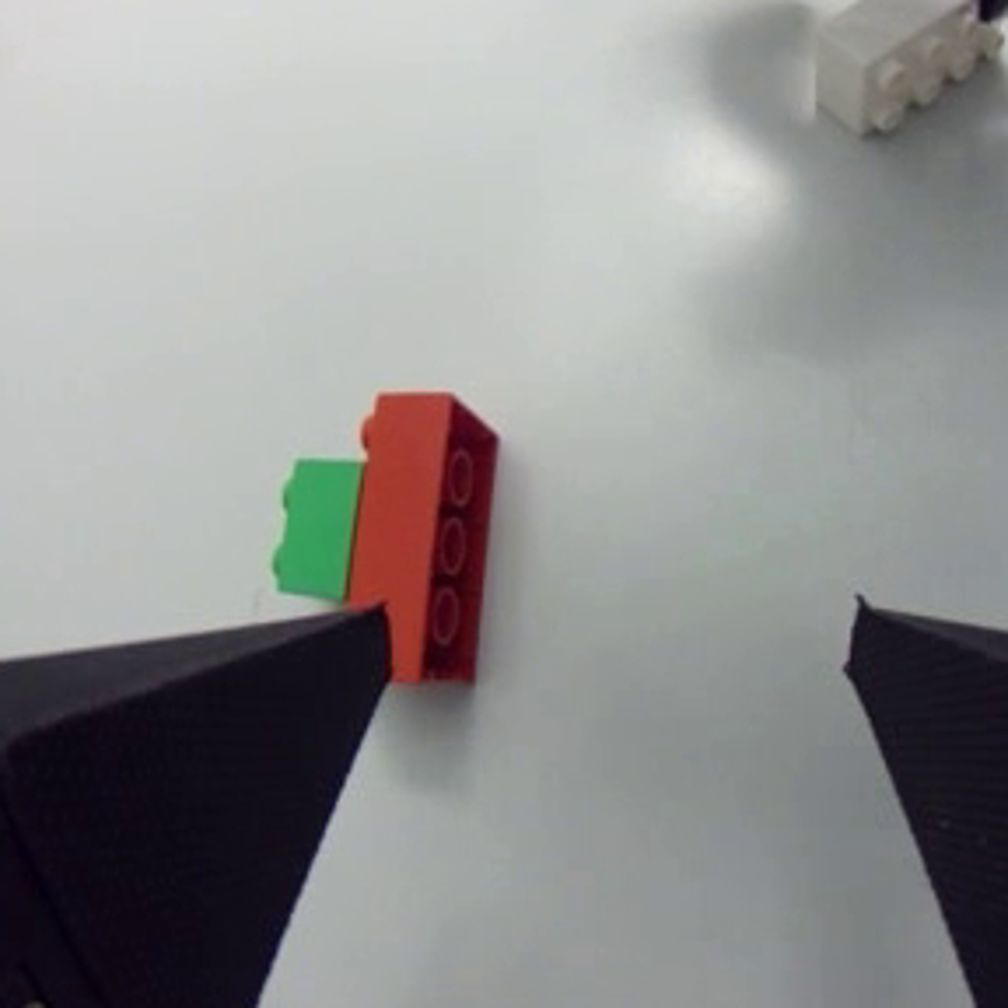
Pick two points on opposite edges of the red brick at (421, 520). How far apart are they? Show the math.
Real size ≈ 6.3 cm
Edge pixels: (405, 685), (435, 392)
Apparent size = √((435 − 405)² + (685 − 392)²) = 295 px
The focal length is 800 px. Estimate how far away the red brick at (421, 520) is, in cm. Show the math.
Distance = focal length × real size / apparent size = 800 × 6.3 / 295 = 17.1 cm
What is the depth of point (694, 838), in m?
0.160
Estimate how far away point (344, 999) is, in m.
0.160
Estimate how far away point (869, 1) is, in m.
0.194
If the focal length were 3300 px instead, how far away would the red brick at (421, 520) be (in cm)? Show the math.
Distance = focal length × real size / apparent size = 3300 × 6.3 / 295 = 70.5 cm
